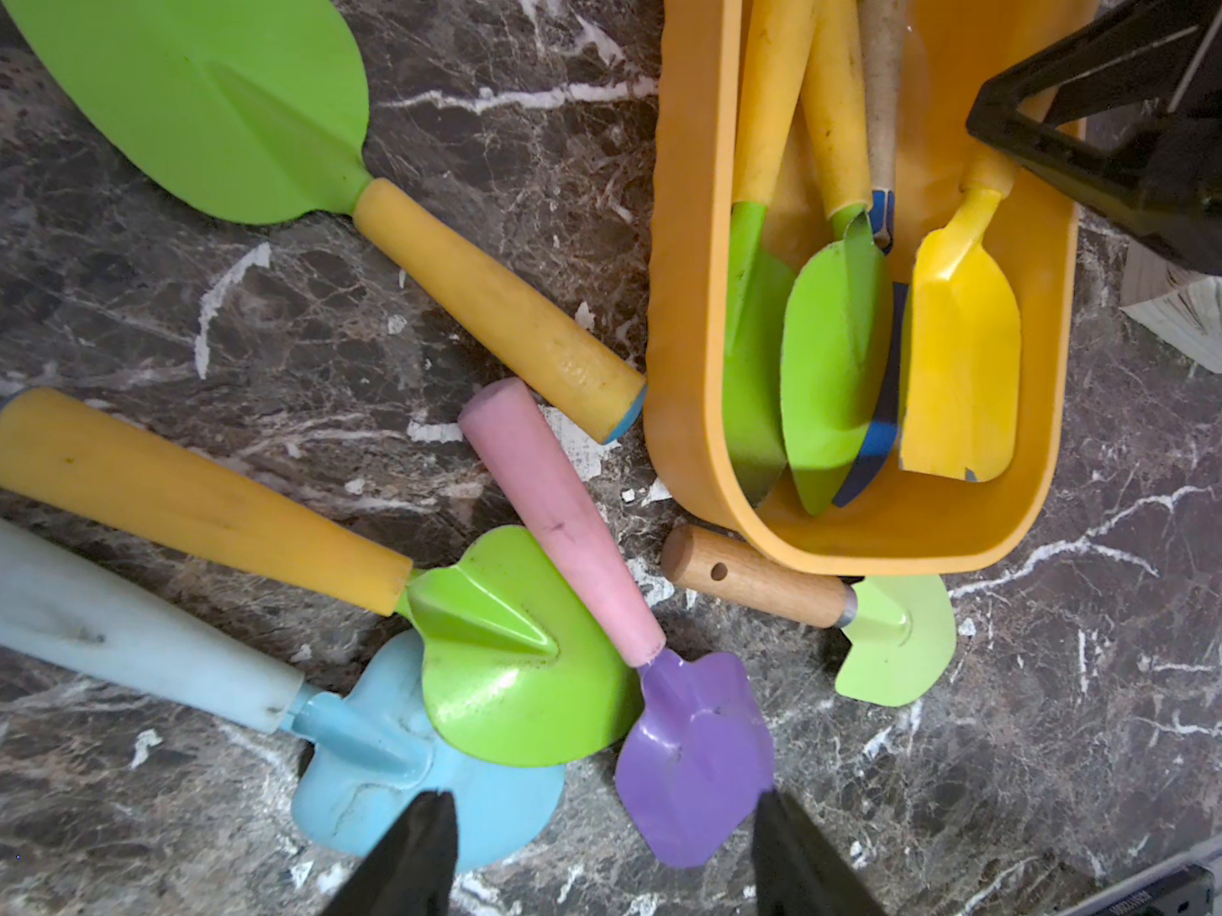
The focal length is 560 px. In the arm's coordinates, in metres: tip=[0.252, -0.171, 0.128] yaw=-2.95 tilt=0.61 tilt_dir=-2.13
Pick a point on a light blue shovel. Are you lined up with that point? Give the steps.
Light blue shovel: at (36, 614)
Where the gripper would land if lowered vertically: (478, 666)
Gap right in the picture ≈ -0.105 m
Gap up in the picture ≈ 0.024 m
Picture right, in the arm's axes = (cos(yaw), sin(yaw)) = (cos(-2.95), sin(-2.95)) = (-0.982, -0.190)
Picture up, in the arm's axes = (-sin(yaw), cos(yaw)) = (0.190, -0.982)
Move = gap right * picture right + gap up * picture up = -0.105 * (-0.982, -0.190) + 0.024 * (0.190, -0.982) = (0.108, -0.004) m
Target = tip + move = (0.252, -0.171) + (0.108, -0.004) = (0.360, -0.175) m
Distance to move = sqrt(0.108^2 + (-0.004)^2) = 0.108 m
Lined up (within 0.02 m)? 0.108 >= 0.02, so no
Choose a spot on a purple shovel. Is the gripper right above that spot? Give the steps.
Purple shovel: at (697, 750)
Where the gripper would land if lowered vertically: (478, 666)
Gap right in the picture ≈ 0.083 m
Gap up in the picture ≈ -0.041 m
Picture right, in the arm's axes = (cos(yaw), sin(yaw)) = (cos(-2.95), sin(-2.95)) = (-0.982, -0.190)
Picture up, in the arm's axes = (-sin(yaw), cos(yaw)) = (0.190, -0.982)
Move = gap right * picture right + gap up * picture up = 0.083 * (-0.982, -0.190) + (-0.041) * (0.190, -0.982) = (-0.089, 0.024) m
Target = tip + move = (0.252, -0.171) + (-0.089, 0.024) = (0.163, -0.147) m
Distance to move = sqrt((-0.089)^2 + 0.024^2) = 0.092 m
Lined up (within 0.02 m)? 0.092 >= 0.02, so no
